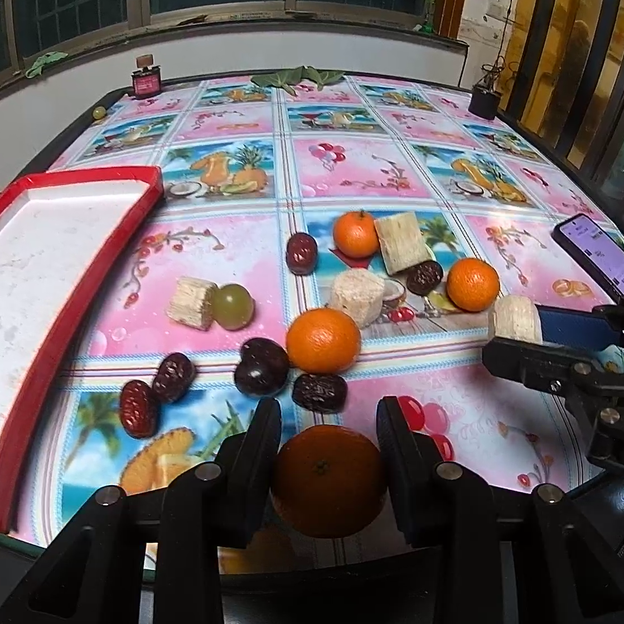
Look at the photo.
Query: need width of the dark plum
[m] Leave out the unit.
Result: 0.024
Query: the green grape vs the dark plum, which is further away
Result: green grape
